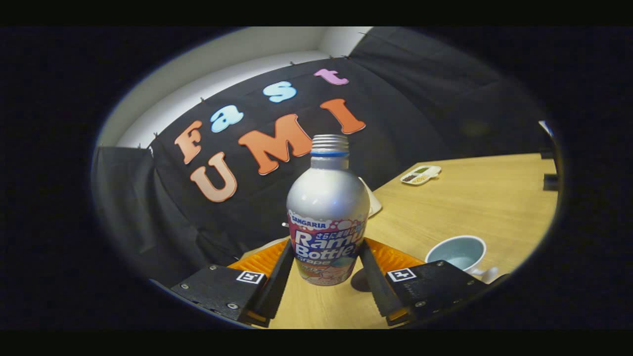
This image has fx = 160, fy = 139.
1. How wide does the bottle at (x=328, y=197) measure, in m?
0.058 m.
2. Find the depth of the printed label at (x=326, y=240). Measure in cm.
10.7 cm.
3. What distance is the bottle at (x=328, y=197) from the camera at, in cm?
10.1 cm.
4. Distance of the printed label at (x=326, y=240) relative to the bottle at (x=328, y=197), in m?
0.036 m.
